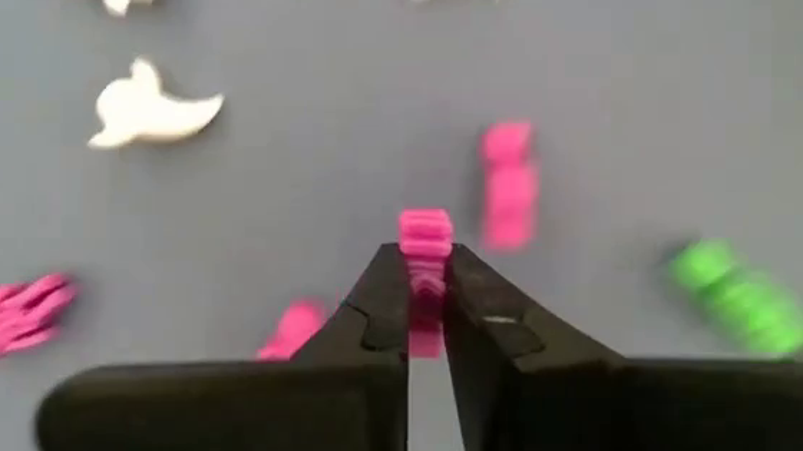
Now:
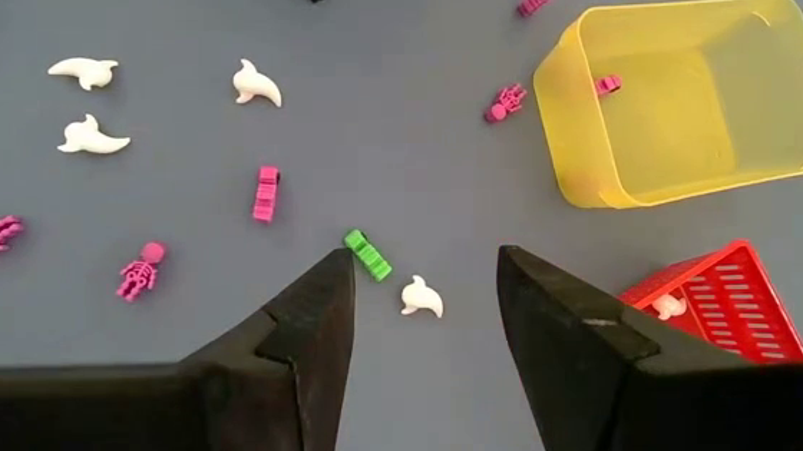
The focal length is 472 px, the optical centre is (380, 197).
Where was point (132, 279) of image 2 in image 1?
hidden
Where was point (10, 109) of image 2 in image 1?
[9, 70]
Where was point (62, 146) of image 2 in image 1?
[99, 137]
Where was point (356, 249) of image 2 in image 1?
[716, 294]
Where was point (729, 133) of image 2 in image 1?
out of view
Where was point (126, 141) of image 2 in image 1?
[217, 104]
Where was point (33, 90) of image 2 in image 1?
[38, 26]
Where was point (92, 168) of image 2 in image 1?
[166, 165]
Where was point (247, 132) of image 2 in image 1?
[448, 53]
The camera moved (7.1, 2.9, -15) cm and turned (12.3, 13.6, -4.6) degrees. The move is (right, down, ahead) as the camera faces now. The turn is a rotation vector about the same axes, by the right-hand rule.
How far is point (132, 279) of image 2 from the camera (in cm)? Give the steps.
Same point in image 1: hidden, so can't triangulate
Estimated depth: about 25.7 cm
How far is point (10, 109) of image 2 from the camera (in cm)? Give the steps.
Same point in image 1: (9, 70)
Lens distortion: small
Corrected for the turn = (9, 70) rotated by (-12.3, -13.6, 4.6) degrees = (-181, 116)
Disparity in x = -181 - 10 = -191 px
Pixels from centre = -181 - 380 = -561 px
Depth = (focal length * move right - pixels from centre * move ahead) / disparity = (472 * 7.1 - (-561) * (-15)) / (-191) = (3351.2 - 8415) / (-191) = -5063.8 / (-191) = 26.5 cm
